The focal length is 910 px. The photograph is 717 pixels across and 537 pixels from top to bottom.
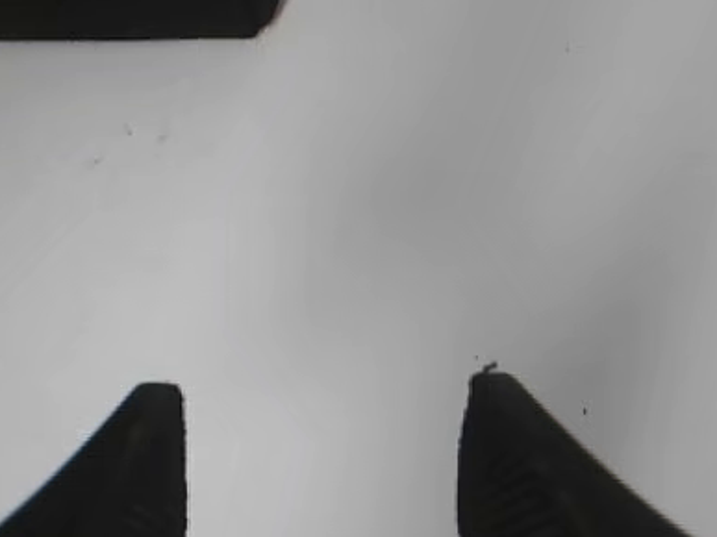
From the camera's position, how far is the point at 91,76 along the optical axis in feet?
1.079

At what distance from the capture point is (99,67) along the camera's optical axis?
32.9 cm

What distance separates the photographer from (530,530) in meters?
0.090

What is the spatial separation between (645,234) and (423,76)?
3.92 inches

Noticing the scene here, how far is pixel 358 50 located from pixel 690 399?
177 millimetres

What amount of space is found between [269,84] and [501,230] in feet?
0.329

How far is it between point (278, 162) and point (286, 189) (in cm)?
1.1

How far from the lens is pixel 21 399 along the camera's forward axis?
33.6cm

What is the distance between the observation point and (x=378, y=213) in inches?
13.15

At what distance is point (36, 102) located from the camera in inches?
12.95

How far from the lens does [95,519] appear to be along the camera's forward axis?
0.272 ft

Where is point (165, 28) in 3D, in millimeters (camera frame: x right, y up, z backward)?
(-67, 84, -315)

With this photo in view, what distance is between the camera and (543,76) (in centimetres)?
33.2

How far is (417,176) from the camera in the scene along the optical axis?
333 mm

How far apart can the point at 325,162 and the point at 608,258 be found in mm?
110

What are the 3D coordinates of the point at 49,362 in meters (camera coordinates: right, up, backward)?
(-0.115, -0.035, -0.335)

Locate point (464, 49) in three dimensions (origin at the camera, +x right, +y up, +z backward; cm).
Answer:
(3.8, 8.0, -33.1)

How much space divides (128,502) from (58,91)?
26.9cm
